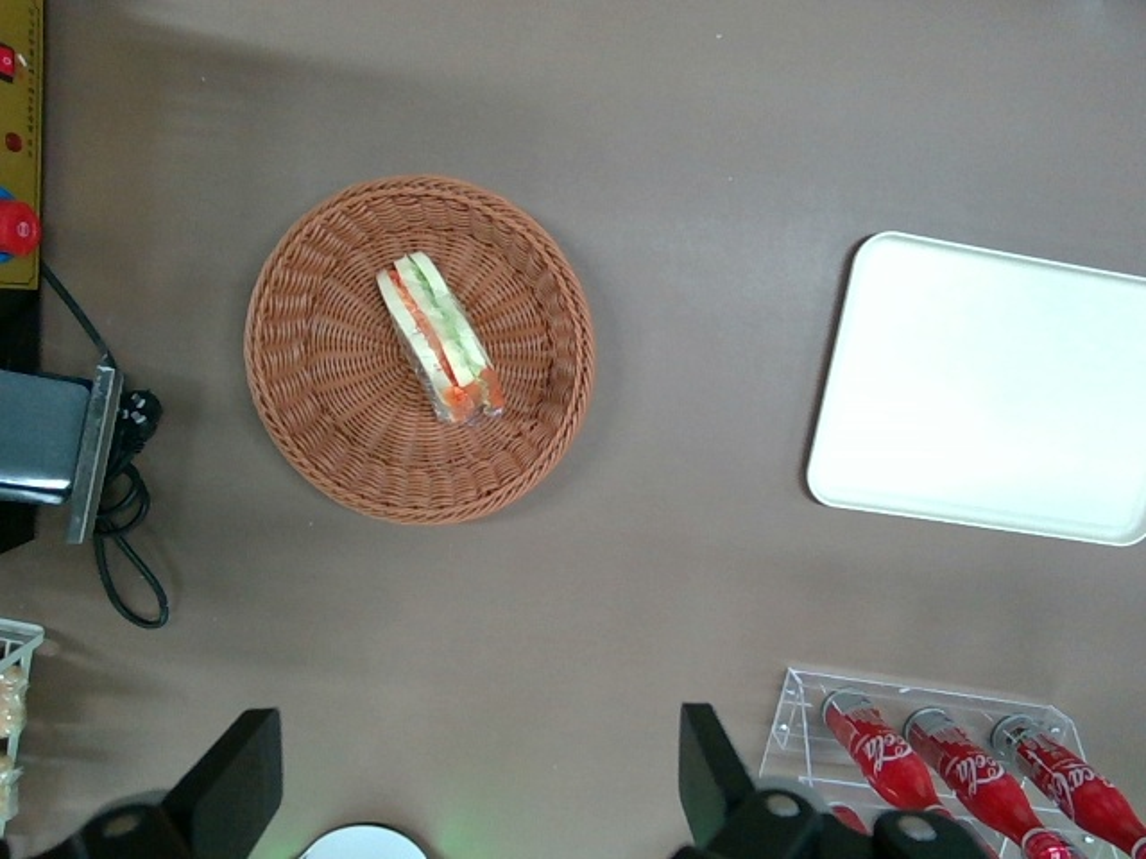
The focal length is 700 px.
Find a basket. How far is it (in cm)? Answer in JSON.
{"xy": [314, 419], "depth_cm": 62.1}
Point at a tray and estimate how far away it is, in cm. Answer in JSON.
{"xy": [983, 385], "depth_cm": 67.7}
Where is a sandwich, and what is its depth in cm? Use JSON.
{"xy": [439, 335], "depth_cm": 54.2}
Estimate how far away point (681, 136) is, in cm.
62.2
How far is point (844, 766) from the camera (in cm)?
74.0
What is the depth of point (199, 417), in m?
0.636
